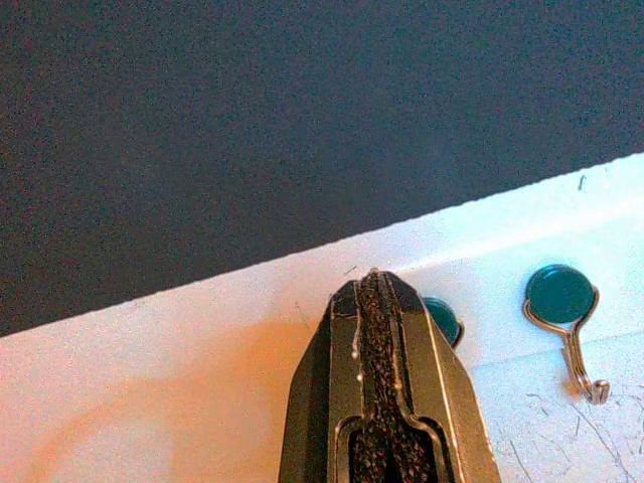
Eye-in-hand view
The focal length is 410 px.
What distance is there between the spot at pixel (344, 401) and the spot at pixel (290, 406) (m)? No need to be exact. Around 0.01 m, point to point.
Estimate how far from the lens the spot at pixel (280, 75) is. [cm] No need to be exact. About 14 cm.
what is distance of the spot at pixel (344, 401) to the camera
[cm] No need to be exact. I'd estimate 7 cm.
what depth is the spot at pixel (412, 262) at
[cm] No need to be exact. Around 13 cm.
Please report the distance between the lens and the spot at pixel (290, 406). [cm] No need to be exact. Close to 7 cm.
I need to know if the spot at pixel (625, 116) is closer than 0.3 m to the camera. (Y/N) Y
